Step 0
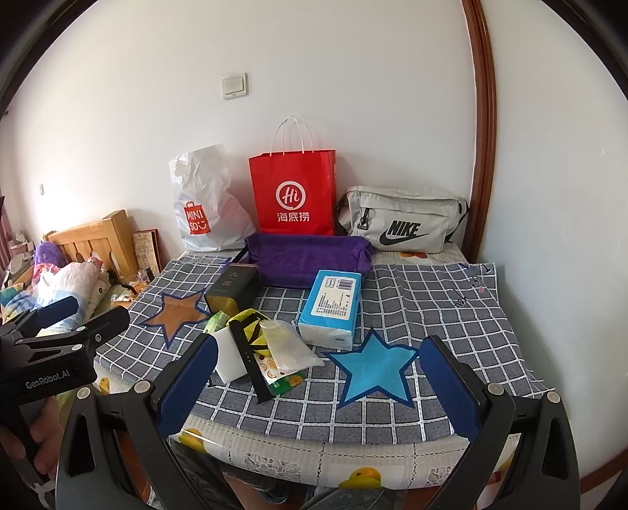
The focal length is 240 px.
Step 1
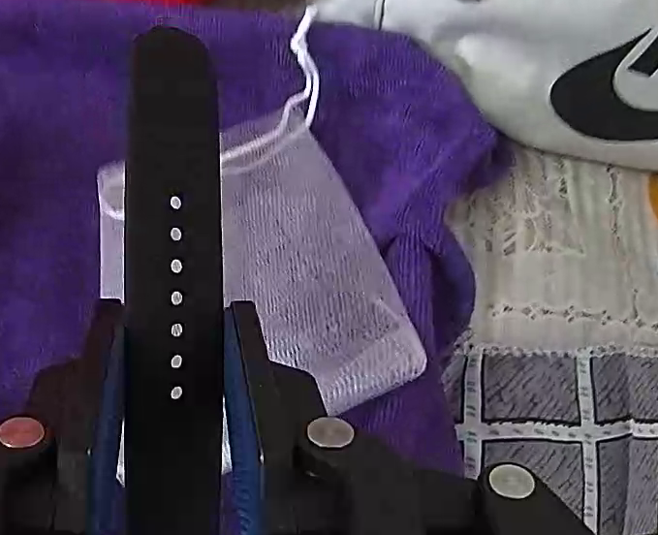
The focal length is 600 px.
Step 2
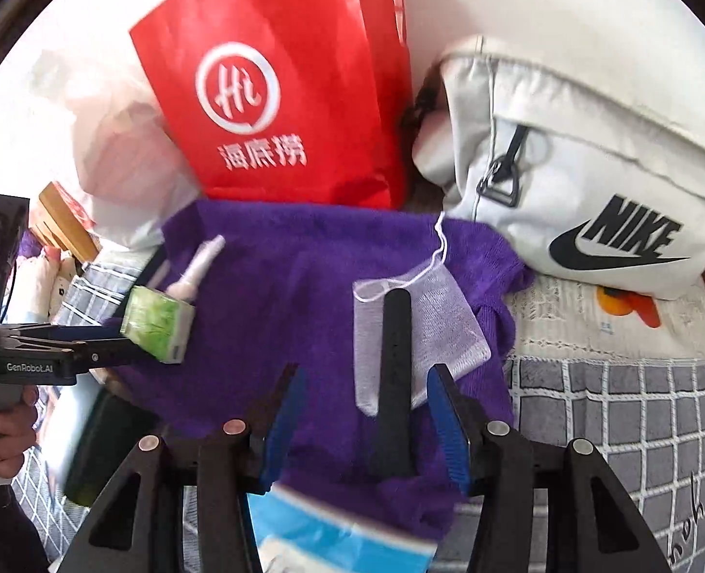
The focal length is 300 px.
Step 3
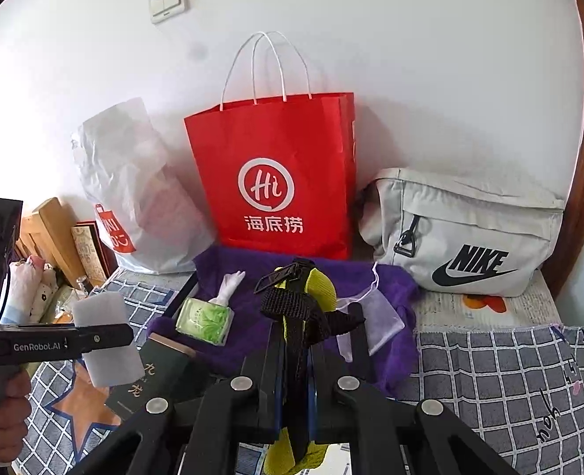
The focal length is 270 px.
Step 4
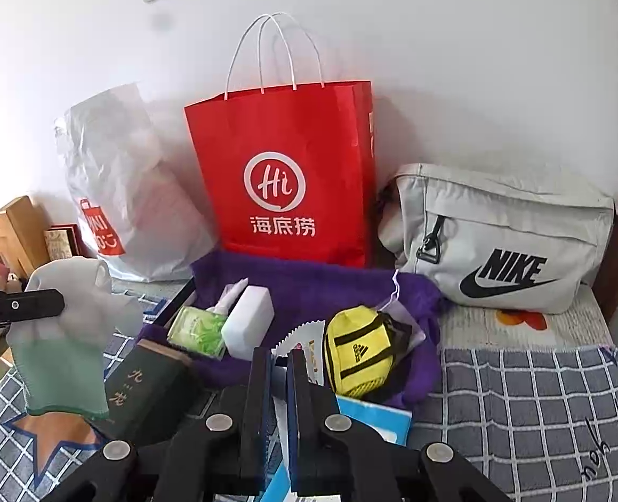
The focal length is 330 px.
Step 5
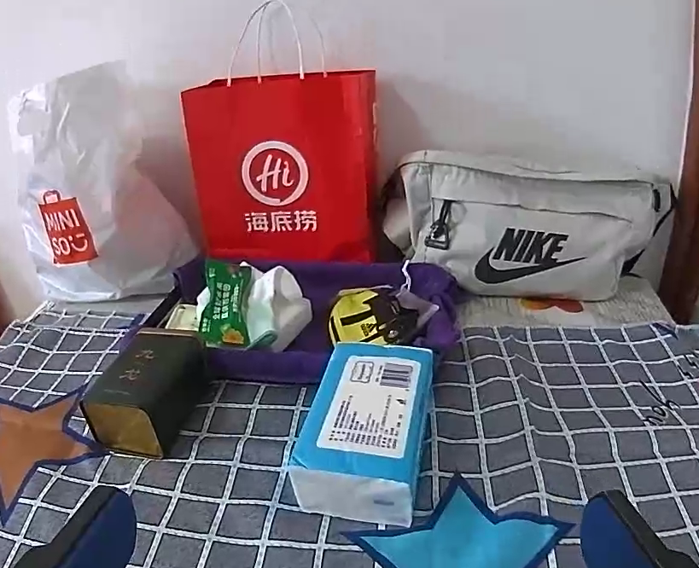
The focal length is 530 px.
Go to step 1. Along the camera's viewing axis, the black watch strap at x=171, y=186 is 10.6 cm out.
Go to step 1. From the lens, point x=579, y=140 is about 20.6 cm away.
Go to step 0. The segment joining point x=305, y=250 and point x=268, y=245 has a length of 12.1 cm.
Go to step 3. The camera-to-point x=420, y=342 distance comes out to 31.0 cm.
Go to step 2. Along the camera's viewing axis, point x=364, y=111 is 18.8 cm out.
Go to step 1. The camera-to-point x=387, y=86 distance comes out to 18.2 cm.
